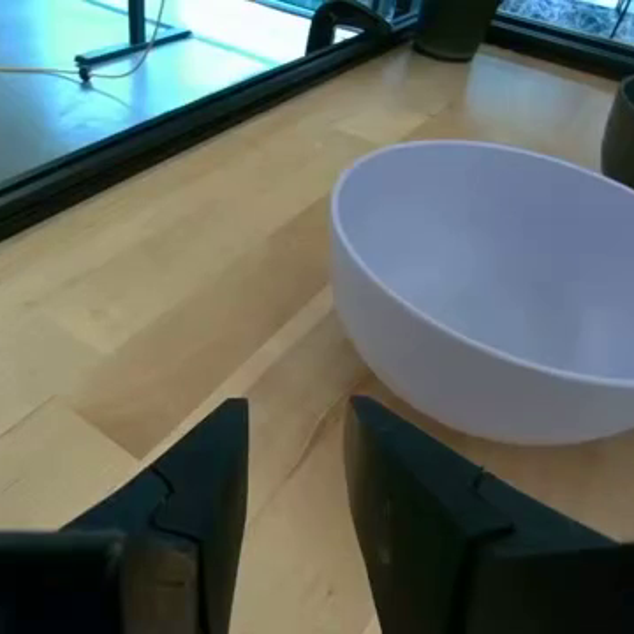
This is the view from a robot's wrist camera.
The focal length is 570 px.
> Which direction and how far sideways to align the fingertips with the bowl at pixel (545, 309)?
right by 133mm
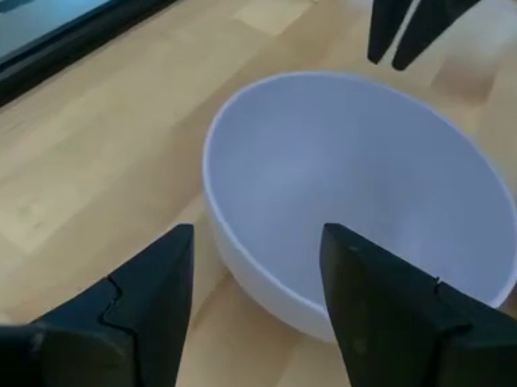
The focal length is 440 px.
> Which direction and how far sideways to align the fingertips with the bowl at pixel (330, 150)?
right by 60mm
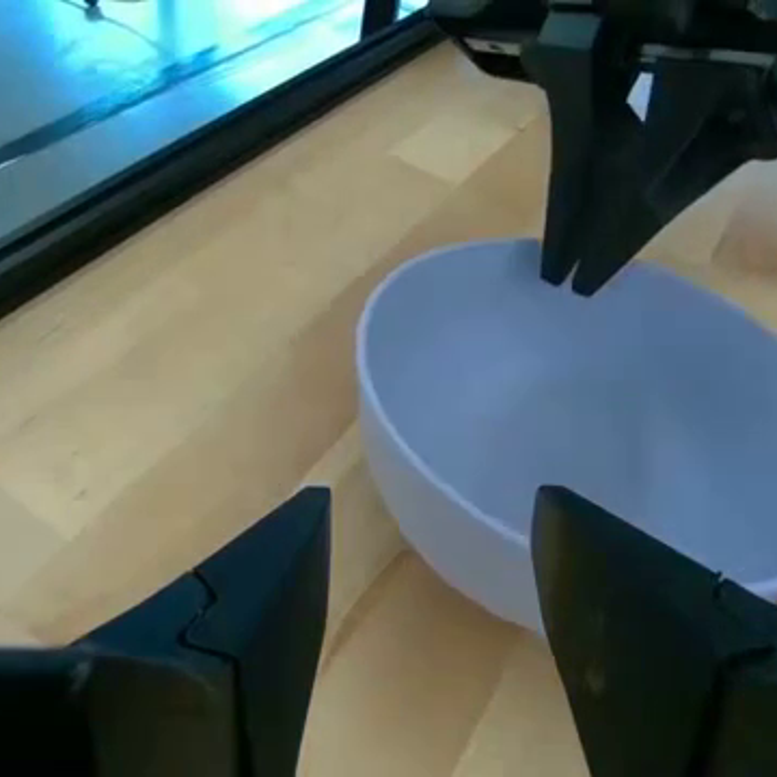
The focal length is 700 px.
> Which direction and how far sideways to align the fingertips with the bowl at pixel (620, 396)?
right by 87mm
